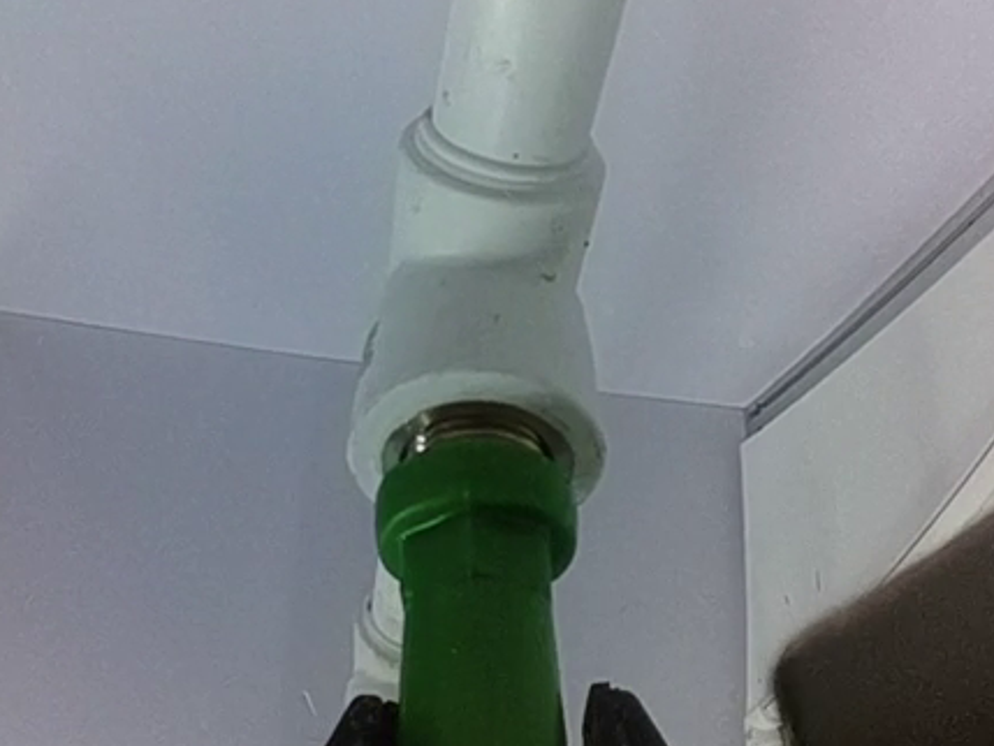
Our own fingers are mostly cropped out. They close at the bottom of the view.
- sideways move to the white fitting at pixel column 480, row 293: Left by 0.4cm.
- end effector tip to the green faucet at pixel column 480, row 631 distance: 2.0cm.
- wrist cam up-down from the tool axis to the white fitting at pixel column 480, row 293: Up by 4.2cm.
